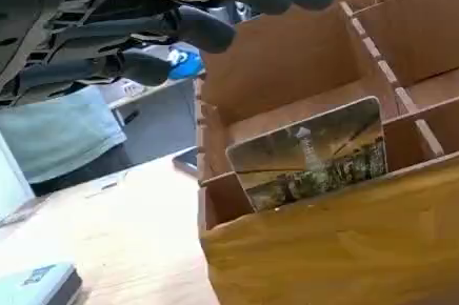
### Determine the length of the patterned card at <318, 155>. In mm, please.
Approximately 52 millimeters.

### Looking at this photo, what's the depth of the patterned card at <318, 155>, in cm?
Approximately 16.1 centimeters.

